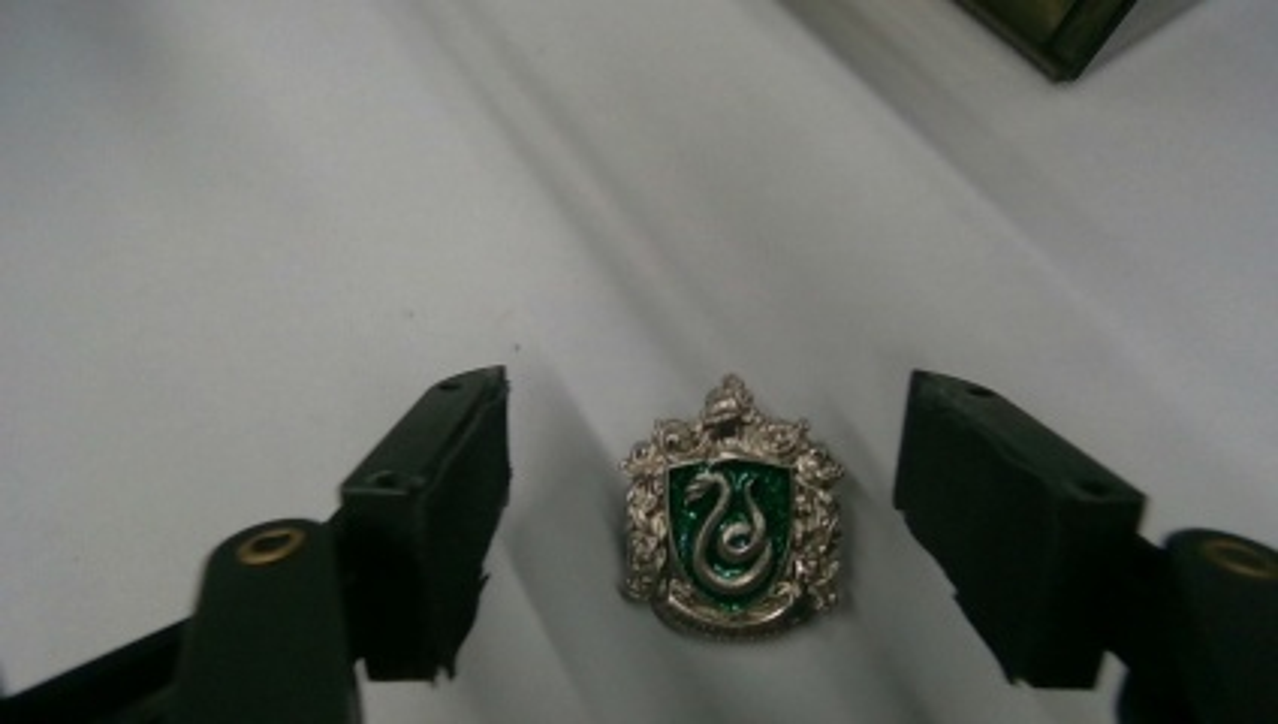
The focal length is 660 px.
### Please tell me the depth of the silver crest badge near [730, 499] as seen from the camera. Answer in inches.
About 4 inches.

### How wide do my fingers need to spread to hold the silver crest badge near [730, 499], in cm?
My estimate is 3 centimeters.

